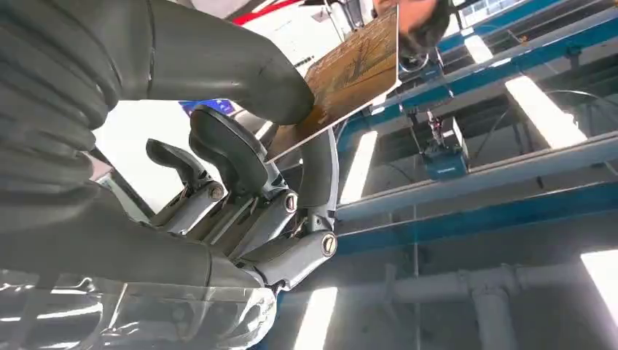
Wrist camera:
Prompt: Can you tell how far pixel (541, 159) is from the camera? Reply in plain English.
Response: It's roughly 6.9 ft from the lens.

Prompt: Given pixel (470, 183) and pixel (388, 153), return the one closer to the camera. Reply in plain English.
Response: Pixel (470, 183) is closer.

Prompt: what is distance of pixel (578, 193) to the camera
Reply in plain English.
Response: Its depth is about 6.0 ft.

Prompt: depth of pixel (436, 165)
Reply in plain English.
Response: Looks like 7.1 ft.

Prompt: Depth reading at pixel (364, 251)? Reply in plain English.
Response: Maybe 7.8 ft.

